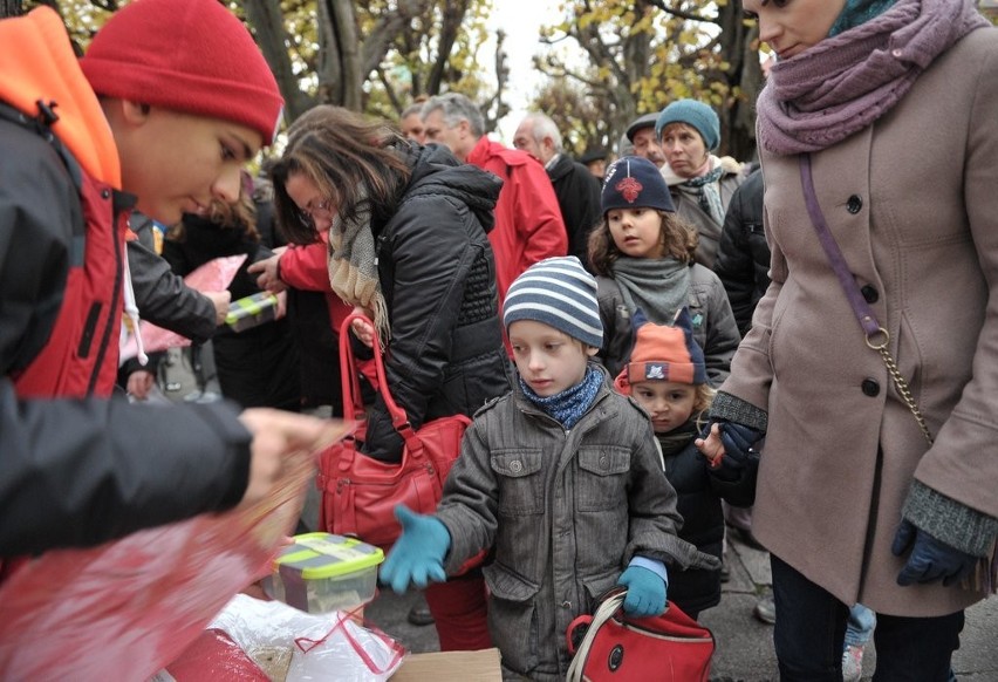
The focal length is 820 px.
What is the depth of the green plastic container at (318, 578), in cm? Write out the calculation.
Edges: (266, 579), (377, 579)
Actual size ~ 23.5 cm
Size in pixels = 377 - 266 = 111 px
Distance = focal length * actual size / size in pixels = 820 * 23.5 / 111 = 173.6 cm
